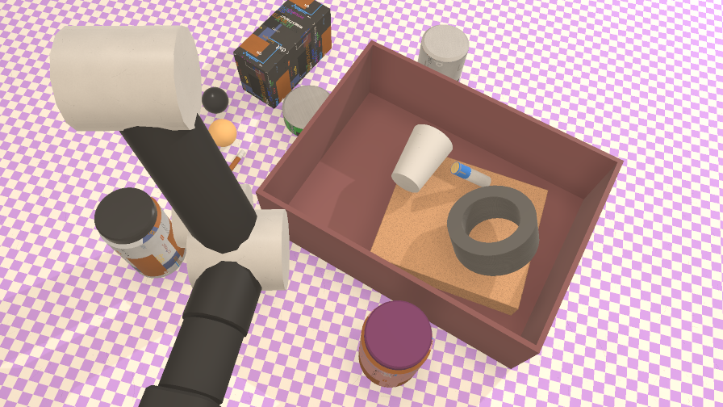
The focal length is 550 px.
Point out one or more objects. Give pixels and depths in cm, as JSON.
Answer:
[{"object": "ball", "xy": [223, 132], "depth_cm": 84.2}, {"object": "jar", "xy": [394, 343], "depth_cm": 60.6}]

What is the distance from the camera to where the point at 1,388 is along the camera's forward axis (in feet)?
2.342

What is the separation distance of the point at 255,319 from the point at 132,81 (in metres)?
0.477

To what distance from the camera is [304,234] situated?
2.454 ft

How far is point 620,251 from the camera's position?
821mm

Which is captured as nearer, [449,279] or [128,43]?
[128,43]

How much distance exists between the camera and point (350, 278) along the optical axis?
0.791m

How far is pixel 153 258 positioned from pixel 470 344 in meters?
0.439

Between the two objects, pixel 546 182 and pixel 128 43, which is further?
pixel 546 182

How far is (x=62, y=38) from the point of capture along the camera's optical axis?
0.352 m

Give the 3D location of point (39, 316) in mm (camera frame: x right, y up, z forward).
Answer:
(-443, -156, 755)

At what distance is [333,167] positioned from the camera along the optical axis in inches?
34.02

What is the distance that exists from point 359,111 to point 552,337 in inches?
18.02

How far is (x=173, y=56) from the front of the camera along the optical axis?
13.73 inches

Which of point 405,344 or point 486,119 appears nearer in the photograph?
point 405,344

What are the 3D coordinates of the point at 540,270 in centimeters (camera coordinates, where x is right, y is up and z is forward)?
(26.1, -9.9, 80.1)

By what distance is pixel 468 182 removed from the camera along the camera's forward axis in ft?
2.681

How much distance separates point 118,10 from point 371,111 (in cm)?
50.6
